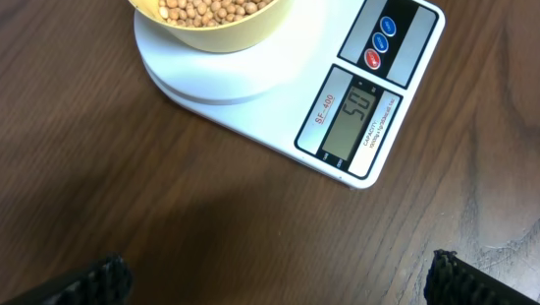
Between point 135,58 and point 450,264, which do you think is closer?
point 450,264

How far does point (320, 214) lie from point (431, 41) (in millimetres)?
150

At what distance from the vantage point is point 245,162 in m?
0.241

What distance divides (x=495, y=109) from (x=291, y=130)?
151 millimetres

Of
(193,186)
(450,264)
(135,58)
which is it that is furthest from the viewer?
(135,58)

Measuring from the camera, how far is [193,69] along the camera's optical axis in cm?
22.4

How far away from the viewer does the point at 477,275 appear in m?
0.076

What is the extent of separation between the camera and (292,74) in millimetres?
223

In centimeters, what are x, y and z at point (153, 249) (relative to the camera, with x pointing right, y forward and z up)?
(-8.5, 23.4, -7.1)

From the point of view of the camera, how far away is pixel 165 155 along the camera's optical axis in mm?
251

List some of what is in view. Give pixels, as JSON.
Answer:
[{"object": "bowl", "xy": [213, 19]}]

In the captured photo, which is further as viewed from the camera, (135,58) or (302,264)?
(135,58)

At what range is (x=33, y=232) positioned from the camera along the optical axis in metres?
0.250

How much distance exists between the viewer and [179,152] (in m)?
0.251

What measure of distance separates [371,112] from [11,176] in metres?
0.290

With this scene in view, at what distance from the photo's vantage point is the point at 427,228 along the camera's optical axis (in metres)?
0.213

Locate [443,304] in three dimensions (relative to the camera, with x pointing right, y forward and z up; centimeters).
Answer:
(5.1, 8.9, -4.4)

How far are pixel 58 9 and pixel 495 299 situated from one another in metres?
0.376
